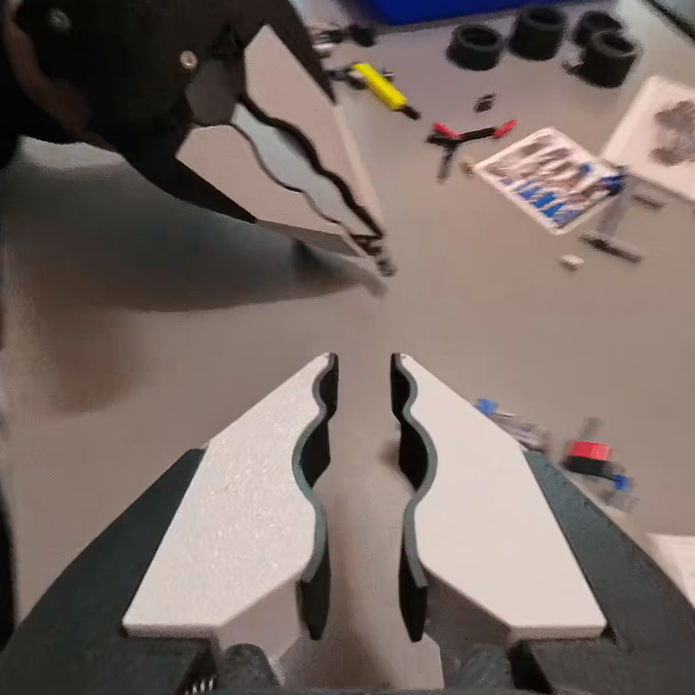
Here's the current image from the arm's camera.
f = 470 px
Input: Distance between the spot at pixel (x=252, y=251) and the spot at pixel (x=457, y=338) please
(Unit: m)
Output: Approximately 0.128 m.
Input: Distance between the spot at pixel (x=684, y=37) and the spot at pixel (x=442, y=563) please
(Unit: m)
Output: Approximately 0.589 m.
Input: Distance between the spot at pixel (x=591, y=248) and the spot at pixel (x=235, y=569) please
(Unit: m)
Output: Approximately 0.307 m.
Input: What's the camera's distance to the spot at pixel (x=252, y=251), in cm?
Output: Approximately 28.4 cm.
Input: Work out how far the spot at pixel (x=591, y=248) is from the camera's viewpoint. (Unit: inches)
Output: Approximately 11.9 in.
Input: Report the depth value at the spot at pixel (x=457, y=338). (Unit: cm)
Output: Approximately 25.8 cm.
